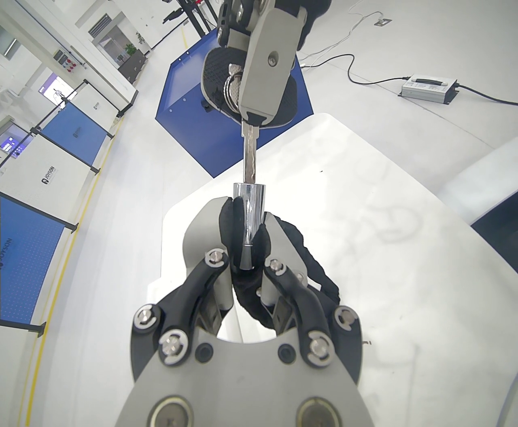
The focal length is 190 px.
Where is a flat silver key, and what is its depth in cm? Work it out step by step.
Pixel: (250, 158)
Edge pixels: (250, 125), (250, 183)
Span in the image = 183 - 125 = 58 px
Real span ≈ 3.2 cm
Distance = focal length · real span / span in the image = 190 · 3.2 / 58 = 10.5 cm
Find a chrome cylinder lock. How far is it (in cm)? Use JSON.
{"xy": [249, 200], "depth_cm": 11.2}
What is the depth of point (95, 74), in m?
4.392
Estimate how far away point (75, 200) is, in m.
3.130
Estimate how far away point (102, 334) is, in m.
1.421
